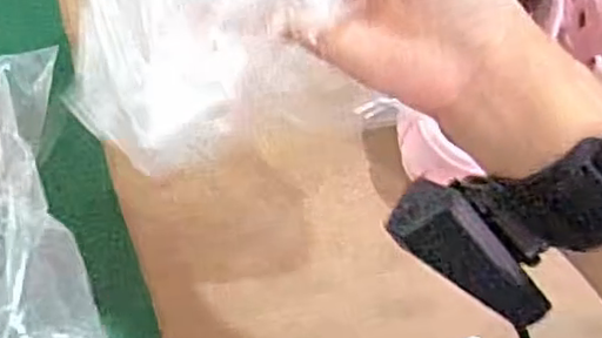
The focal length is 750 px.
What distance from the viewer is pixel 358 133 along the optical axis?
1.969 ft

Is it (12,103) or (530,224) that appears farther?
(12,103)

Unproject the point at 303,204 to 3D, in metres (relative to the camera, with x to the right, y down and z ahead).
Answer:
(0.001, 0.026, 0.564)

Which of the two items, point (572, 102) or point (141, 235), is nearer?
point (572, 102)

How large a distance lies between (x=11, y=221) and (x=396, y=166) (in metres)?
0.289

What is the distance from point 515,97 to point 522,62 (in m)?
0.014

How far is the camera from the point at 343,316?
1.742 ft

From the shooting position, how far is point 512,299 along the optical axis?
0.337 metres

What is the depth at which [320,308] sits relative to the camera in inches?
20.84

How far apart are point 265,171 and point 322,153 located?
1.97 inches

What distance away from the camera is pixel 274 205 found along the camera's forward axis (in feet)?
1.836

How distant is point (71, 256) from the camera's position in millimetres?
441

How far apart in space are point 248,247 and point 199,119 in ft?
0.842

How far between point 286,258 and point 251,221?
0.036 metres

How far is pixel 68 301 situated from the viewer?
0.433 metres

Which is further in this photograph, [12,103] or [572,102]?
[12,103]

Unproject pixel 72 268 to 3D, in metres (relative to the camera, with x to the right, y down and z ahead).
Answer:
(-0.135, 0.060, 0.439)

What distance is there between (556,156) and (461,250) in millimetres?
53

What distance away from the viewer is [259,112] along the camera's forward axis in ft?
1.933

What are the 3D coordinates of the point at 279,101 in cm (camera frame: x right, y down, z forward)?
(-1.8, -5.3, 59.7)

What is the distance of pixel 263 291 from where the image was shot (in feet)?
1.748
